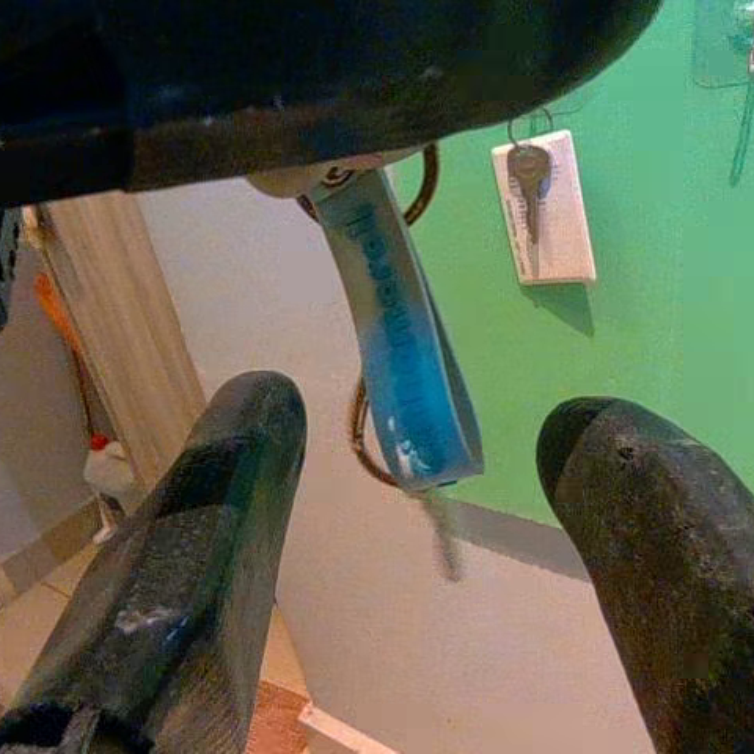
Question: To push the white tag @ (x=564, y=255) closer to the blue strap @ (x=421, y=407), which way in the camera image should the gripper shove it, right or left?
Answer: Left

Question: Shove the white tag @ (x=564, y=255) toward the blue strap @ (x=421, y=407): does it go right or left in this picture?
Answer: Left

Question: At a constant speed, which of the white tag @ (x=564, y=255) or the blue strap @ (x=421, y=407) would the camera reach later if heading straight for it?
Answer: The white tag

